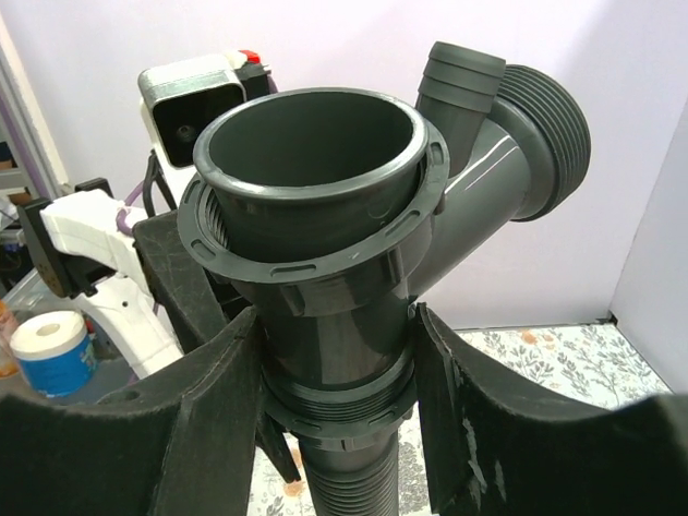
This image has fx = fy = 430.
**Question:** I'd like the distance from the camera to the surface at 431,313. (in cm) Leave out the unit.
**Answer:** 13.5

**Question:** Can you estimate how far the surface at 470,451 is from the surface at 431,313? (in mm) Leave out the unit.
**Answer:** 66

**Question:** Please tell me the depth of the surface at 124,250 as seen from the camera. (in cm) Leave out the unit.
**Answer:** 37.5

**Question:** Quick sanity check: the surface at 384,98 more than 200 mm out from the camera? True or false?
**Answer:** false

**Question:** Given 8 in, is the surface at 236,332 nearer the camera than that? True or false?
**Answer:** true

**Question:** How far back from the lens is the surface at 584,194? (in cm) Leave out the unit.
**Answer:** 77.5

